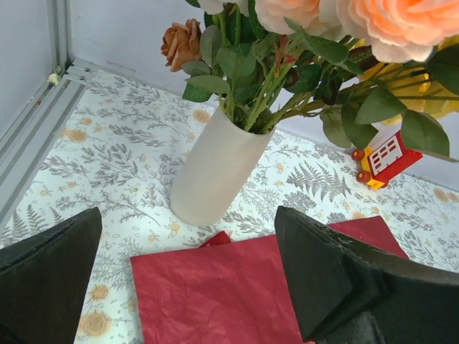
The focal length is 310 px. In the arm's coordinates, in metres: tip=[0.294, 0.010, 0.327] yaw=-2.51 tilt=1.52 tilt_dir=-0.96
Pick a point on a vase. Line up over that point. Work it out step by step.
Vase: at (228, 148)
Where the gripper would land: (123, 331)
Gap right in the picture ≈ 0.081 m
Gap up in the picture ≈ 0.168 m
Picture right, in the arm's axes = (cos(yaw), sin(yaw)) = (cos(-2.51), sin(-2.51)) = (-0.807, -0.590)
Picture up, in the arm's axes = (-sin(yaw), cos(yaw)) = (0.590, -0.807)
Move = gap right × picture right + gap up × picture up = 0.081 × (-0.807, -0.590) + 0.168 × (0.590, -0.807) = (0.034, -0.183) m
Goal = tip + move = (0.294, 0.010) + (0.034, -0.183) = (0.328, -0.173) m
Distance to move = √(0.034² + (-0.183)²) = 0.186 m
Lined up already (within 0.02 m)? 0.186 ≥ 0.02, so no
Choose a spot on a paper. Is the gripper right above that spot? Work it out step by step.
Paper: at (213, 297)
Where the gripper would land: (123, 331)
Gap right in the picture ≈ 0.118 m
Gap up in the picture ≈ 0.048 m
Picture right, in the arm's axes = (cos(yaw), sin(yaw)) = (cos(-2.51), sin(-2.51)) = (-0.807, -0.590)
Picture up, in the arm's axes = (-sin(yaw), cos(yaw)) = (0.590, -0.807)
Move = gap right × picture right + gap up × picture up = 0.118 × (-0.807, -0.590) + 0.048 × (0.590, -0.807) = (-0.067, -0.108) m
Goal = tip + move = (0.294, 0.010) + (-0.067, -0.108) = (0.227, -0.098) m
Distance to move = √((-0.067)² + (-0.108)²) = 0.127 m
Lined up (within 0.02 m)? 0.127 ≥ 0.02, so no
